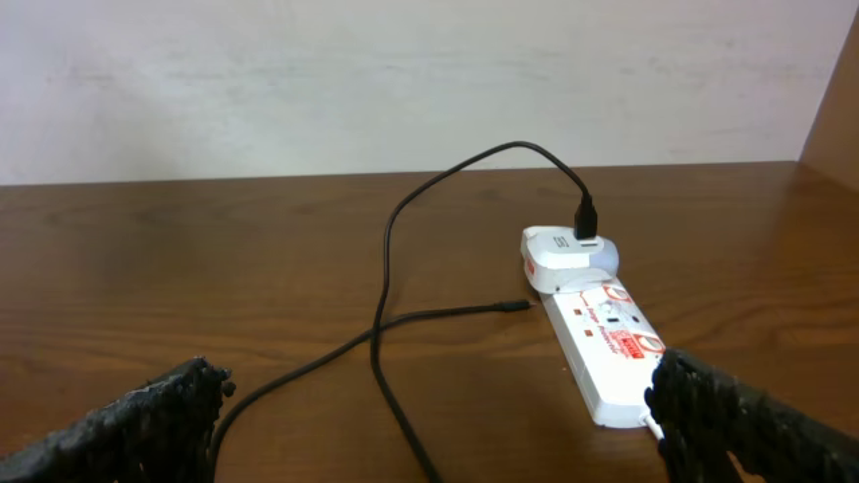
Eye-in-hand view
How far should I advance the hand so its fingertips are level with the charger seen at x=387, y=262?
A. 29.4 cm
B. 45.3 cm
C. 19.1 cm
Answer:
A.
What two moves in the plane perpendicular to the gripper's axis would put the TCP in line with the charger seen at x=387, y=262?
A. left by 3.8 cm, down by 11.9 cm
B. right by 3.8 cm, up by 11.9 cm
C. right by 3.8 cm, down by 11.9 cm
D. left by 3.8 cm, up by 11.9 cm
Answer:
A.
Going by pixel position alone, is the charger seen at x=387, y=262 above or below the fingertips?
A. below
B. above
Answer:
B.
